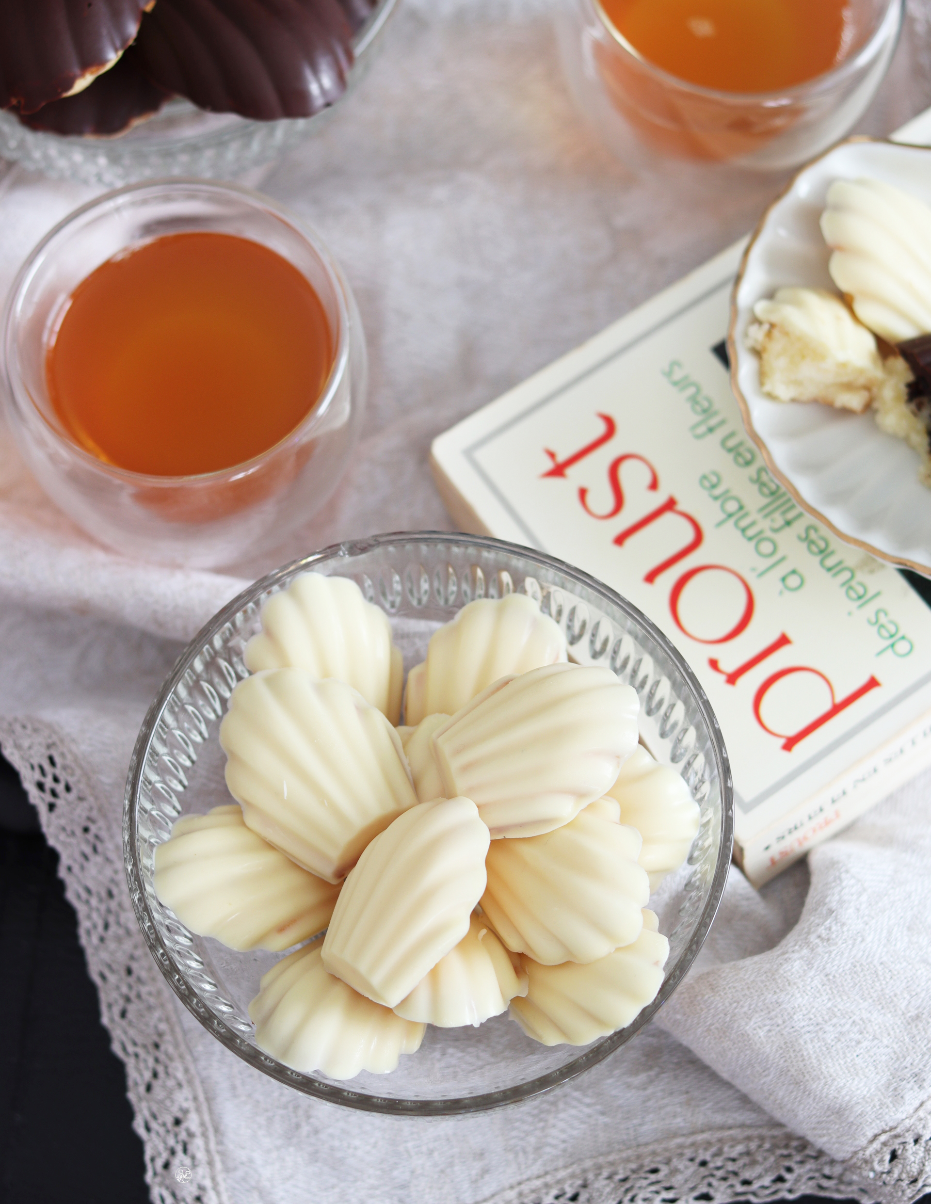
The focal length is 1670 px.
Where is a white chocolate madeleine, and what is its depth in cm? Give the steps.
Pixel: (538, 746)
Edge pixels: (447, 793), (637, 698)
Size in the image = sqrt((637 - 447)^2 + (793 - 698)^2) = 212 px
Real size: about 4.1 cm
Depth = focal length * real size / size in the image = 1670 * 4.1 / 212 = 32.3 cm
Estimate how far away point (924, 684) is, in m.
0.41
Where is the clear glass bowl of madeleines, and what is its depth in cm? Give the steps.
Pixel: (428, 821)
Edge pixels: (129, 874), (726, 773)
Size in the image = sqrt((726 - 129)^2 + (874 - 773)^2) = 605 px
Real size: about 12.1 cm
Depth = focal length * real size / size in the image = 1670 * 12.1 / 605 = 33.4 cm
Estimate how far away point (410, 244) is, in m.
0.47
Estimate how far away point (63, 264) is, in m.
0.41
